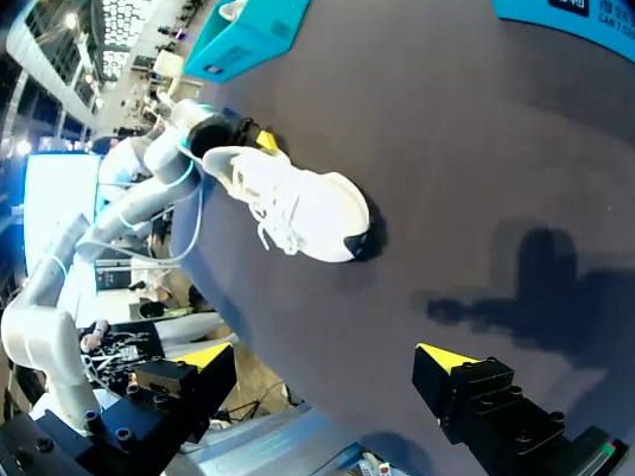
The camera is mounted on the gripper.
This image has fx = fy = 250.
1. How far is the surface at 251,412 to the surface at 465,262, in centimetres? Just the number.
238.9
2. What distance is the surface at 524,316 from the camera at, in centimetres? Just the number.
17.1
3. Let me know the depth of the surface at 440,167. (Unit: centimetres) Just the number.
23.8
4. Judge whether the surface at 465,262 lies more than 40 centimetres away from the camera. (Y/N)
N.
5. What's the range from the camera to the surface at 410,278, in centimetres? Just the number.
26.1
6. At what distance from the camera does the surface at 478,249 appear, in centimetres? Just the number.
21.0
